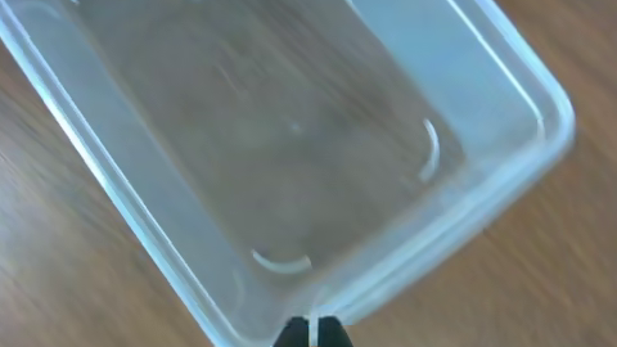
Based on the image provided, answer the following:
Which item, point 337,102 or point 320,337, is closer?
point 320,337

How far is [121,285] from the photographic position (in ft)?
0.89

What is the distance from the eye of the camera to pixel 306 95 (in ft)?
0.95

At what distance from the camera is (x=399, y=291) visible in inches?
10.62

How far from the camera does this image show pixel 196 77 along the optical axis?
0.29 m

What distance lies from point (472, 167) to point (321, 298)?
133 millimetres

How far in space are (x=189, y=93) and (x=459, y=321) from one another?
23.6cm

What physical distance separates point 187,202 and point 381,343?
15.7 centimetres

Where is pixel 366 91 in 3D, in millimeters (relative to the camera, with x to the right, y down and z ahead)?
(40, -56, 288)

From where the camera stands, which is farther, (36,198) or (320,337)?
(36,198)

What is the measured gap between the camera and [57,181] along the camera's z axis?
0.925 feet

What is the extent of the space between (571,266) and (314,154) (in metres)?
0.18

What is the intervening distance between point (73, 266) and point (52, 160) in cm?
7.5

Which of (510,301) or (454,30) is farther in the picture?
(454,30)

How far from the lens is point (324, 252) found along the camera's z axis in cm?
27.4

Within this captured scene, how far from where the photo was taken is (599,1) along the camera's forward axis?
29.5 centimetres

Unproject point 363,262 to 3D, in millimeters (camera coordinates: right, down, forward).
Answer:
(36, 59, 272)

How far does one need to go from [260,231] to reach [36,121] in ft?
0.57

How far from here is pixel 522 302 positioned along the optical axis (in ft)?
0.88

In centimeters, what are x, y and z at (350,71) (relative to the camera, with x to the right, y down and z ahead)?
(2.9, -7.0, 29.0)

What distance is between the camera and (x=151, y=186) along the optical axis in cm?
28.1
